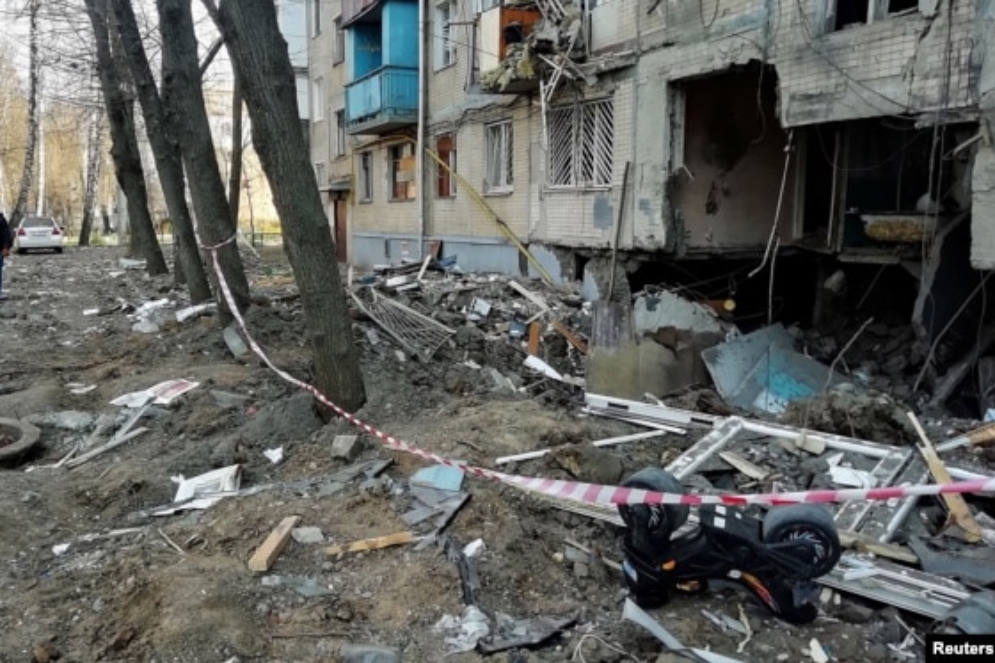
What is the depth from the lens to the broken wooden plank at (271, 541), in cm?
359.2
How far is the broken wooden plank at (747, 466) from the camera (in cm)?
472.3
